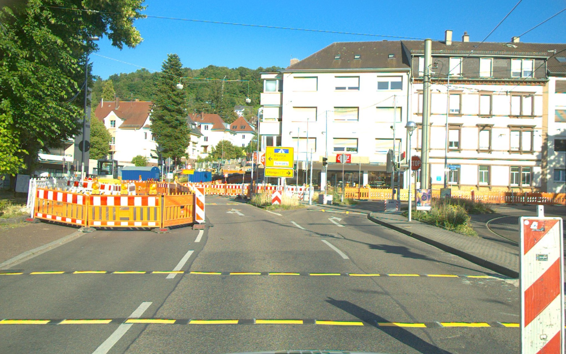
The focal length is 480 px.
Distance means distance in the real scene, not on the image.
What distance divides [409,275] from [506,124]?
43.6m

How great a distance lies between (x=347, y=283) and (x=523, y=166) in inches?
1777

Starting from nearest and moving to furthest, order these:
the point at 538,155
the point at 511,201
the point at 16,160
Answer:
the point at 16,160, the point at 511,201, the point at 538,155

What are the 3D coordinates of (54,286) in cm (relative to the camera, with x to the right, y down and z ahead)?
(-340, 156, 695)

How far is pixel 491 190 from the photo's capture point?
152 feet

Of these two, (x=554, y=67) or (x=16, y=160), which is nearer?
(x=16, y=160)

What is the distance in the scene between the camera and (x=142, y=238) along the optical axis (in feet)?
41.0

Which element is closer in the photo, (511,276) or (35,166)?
(511,276)

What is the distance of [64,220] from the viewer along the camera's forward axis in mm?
14632

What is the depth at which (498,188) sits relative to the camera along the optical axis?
46.4 m

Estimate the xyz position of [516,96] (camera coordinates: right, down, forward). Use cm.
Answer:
(2246, -729, 4668)

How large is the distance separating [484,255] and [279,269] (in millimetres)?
4564

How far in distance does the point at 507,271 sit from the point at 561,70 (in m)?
45.8

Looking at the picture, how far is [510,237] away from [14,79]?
16.0 metres

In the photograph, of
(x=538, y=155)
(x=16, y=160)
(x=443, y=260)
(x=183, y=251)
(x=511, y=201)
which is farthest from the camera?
(x=538, y=155)

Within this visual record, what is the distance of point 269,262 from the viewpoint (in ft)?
29.8

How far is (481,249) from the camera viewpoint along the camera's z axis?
1076 centimetres

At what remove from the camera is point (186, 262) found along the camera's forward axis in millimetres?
8935

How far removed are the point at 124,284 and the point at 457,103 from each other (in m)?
44.8

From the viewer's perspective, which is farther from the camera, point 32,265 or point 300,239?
point 300,239

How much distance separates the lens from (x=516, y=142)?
46592 millimetres

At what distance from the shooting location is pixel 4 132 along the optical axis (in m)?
15.5

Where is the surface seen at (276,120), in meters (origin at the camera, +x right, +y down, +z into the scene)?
(-1.13, -5.37, 50.20)
